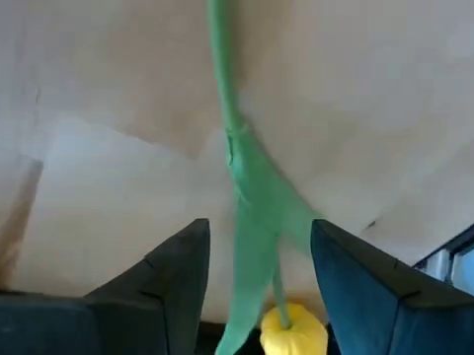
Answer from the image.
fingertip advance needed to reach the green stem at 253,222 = 26 mm.
